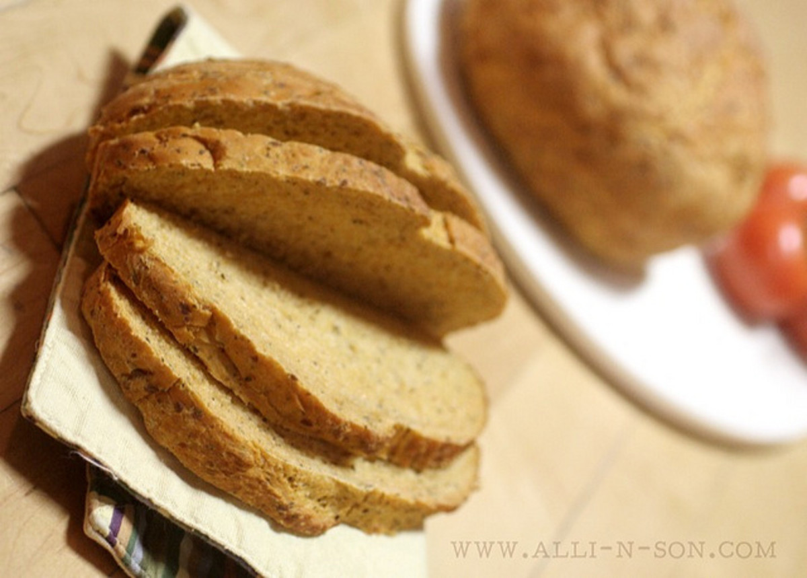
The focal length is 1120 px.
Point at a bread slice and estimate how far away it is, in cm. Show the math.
Location: (312, 218)
Endpoints: (102, 144), (506, 289)
Span in the image = √((506 − 102)² + (289 − 144)²) = 429 px
Actual span ≈ 12.5 cm
Depth = focal length × actual span / span in the image = 1120 × 12.5 / 429 = 32.6 cm
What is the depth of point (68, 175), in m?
0.34
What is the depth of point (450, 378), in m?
0.38
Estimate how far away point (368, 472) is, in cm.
33.2
